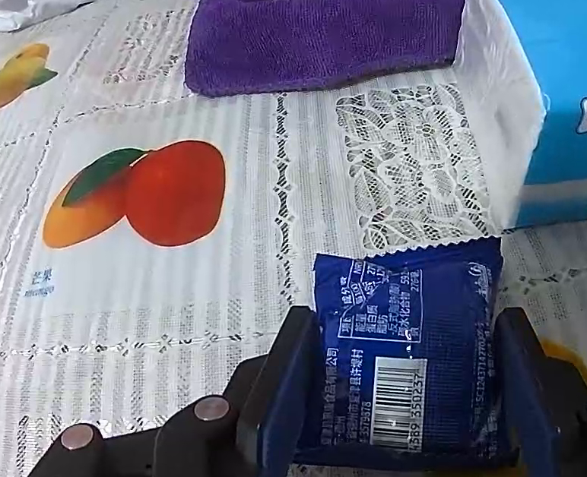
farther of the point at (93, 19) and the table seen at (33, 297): The point at (93, 19).
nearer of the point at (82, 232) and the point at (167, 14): The point at (82, 232).
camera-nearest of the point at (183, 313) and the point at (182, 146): The point at (183, 313).
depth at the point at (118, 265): 15.7 cm.
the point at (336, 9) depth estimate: 16.7 cm.
